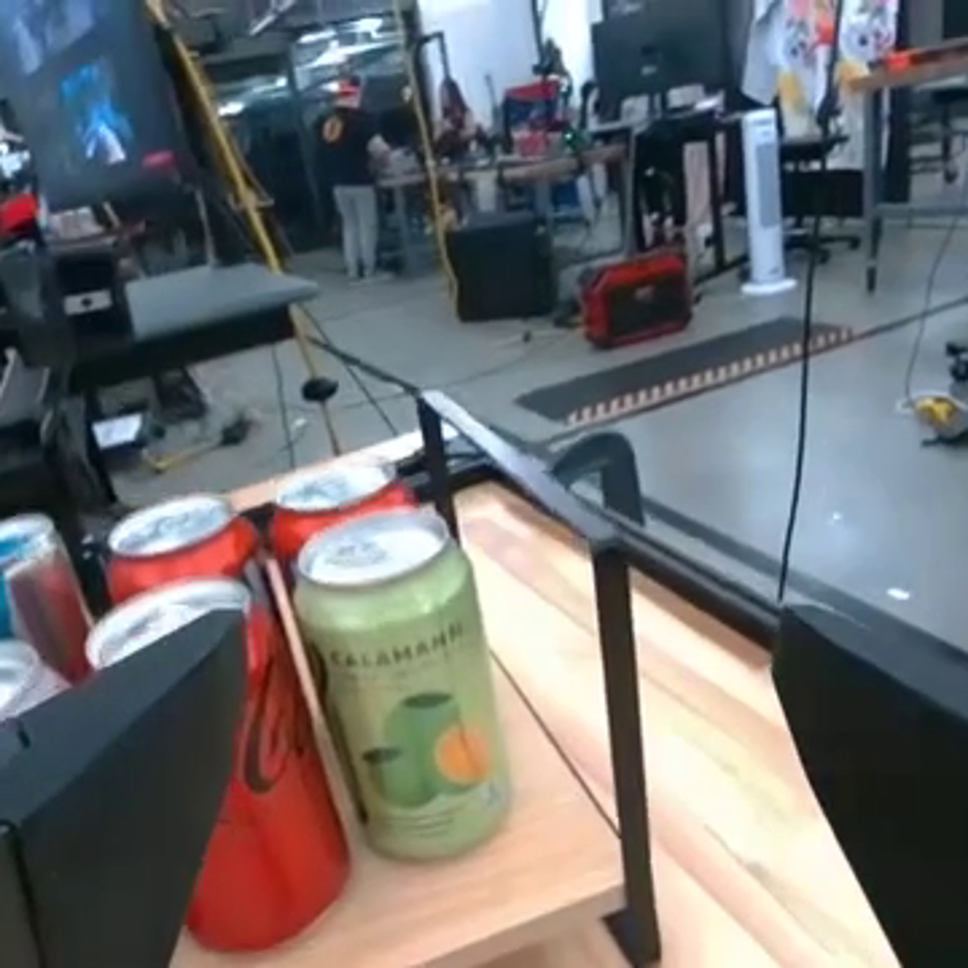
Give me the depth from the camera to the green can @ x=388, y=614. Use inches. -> around 11.3 inches
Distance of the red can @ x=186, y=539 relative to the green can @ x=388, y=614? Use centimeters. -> around 10.5 centimeters
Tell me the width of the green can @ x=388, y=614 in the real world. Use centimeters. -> around 5.9 centimeters
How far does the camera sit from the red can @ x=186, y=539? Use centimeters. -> around 34.6 centimeters
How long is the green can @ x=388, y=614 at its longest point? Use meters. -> around 0.129 meters
